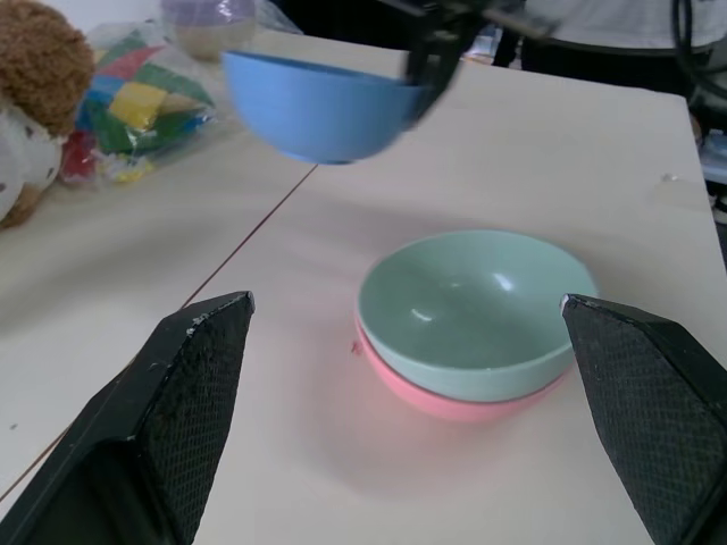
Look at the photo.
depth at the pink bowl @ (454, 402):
210 mm
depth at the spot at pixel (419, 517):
218 mm
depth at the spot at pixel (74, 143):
406 mm
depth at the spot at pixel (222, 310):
82 mm
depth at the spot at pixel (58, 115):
339 mm
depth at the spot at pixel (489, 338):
284 mm
